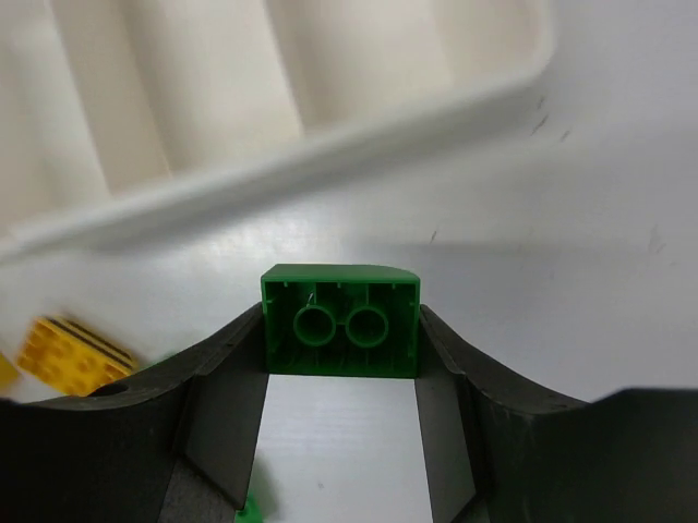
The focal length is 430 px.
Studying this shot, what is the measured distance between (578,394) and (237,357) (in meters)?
0.203

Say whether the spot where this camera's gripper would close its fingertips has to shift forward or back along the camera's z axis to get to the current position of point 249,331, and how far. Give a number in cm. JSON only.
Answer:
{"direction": "back", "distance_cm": 3.6}

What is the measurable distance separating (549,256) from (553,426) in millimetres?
199

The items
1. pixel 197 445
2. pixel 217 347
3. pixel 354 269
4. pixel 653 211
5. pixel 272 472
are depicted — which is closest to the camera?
pixel 197 445

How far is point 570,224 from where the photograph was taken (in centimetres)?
22.2

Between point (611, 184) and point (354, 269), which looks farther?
point (611, 184)

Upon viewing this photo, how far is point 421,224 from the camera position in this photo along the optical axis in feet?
0.747

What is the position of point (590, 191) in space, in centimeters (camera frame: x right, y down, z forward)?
(12.0, -3.5, 22.0)

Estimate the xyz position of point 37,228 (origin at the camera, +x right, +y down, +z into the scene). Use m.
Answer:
(-0.183, -0.017, 0.242)

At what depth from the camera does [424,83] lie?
0.220 metres

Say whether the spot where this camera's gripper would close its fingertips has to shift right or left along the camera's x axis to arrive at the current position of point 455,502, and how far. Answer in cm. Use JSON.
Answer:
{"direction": "right", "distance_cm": 2.3}

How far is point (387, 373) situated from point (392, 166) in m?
0.126

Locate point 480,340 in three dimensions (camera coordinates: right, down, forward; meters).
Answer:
(0.066, 0.044, 0.231)

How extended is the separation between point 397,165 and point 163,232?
0.135 meters

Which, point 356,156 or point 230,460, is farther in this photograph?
point 356,156

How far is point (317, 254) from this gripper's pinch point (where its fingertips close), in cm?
8.8

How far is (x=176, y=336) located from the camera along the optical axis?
0.796ft

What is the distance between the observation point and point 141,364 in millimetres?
246

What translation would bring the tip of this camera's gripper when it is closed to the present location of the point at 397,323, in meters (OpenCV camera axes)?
(0.018, 0.001, -0.015)

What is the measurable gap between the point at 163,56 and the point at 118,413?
227 millimetres

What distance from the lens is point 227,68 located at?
22.5 cm

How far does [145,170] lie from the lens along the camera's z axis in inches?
8.70

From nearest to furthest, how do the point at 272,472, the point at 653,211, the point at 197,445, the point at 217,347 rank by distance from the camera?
the point at 197,445, the point at 217,347, the point at 653,211, the point at 272,472

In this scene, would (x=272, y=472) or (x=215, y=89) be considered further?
(x=272, y=472)

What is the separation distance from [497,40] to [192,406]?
0.727 ft

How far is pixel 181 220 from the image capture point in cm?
23.6

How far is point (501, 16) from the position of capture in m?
0.215
